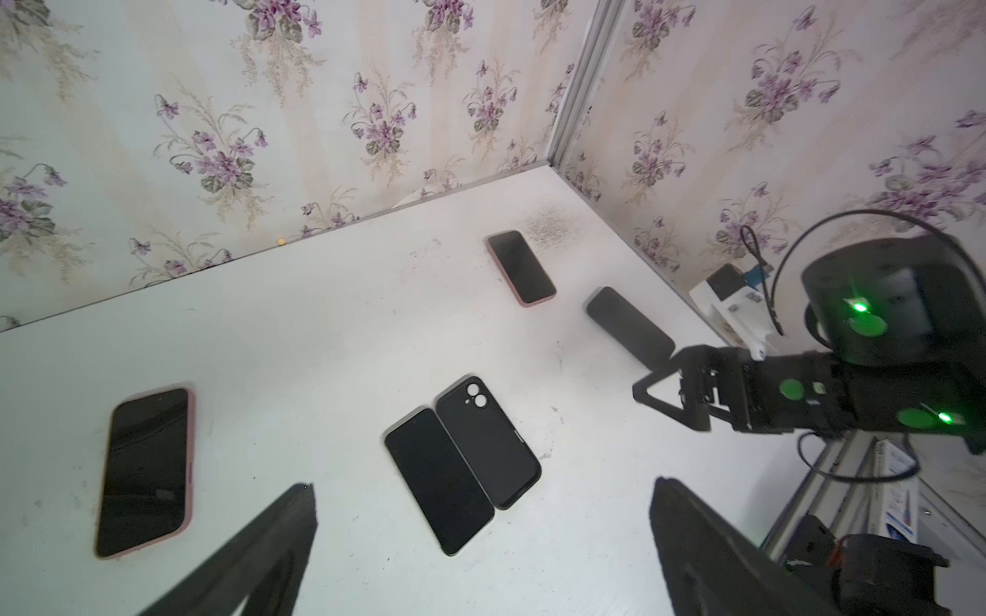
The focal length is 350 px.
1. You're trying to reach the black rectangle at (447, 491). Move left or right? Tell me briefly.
From what I can see, left.
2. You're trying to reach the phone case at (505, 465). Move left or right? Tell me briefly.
From what I can see, right.
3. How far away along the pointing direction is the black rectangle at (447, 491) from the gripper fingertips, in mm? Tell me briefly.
About 209 millimeters, forward only.
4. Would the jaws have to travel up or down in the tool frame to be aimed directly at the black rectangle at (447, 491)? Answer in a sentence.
It's down in the gripper's frame.
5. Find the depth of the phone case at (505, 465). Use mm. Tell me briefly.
Maybe 437 millimeters.
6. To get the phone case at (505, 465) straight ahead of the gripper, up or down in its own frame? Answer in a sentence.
It's down in the gripper's frame.
